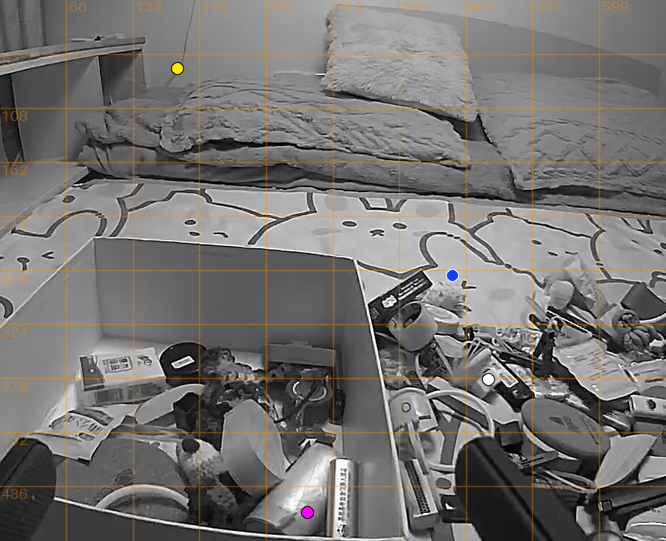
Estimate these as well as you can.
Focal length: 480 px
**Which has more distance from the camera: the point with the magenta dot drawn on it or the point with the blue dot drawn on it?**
The point with the blue dot drawn on it

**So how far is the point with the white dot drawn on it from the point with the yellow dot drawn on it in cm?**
125.7 centimeters

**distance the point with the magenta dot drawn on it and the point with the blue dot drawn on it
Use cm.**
46.2 centimeters

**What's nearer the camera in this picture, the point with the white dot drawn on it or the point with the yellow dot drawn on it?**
The point with the white dot drawn on it

